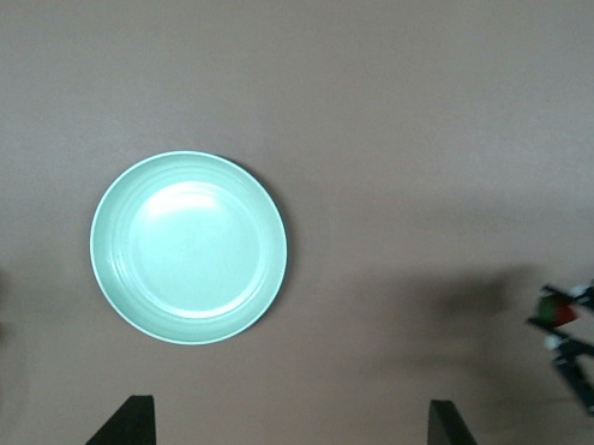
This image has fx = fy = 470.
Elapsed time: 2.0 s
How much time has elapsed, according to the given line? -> 2.0 seconds
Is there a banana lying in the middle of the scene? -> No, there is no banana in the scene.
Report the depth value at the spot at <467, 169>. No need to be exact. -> 19 in, roughly.
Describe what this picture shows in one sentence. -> A pale mint-green plate sits on a plain greyish-brown surface, with dark gripper tips at the bottom edge and a blurry black device holding something red and green at the right.
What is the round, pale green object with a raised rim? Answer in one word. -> Plate
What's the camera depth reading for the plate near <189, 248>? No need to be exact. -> 20 in.
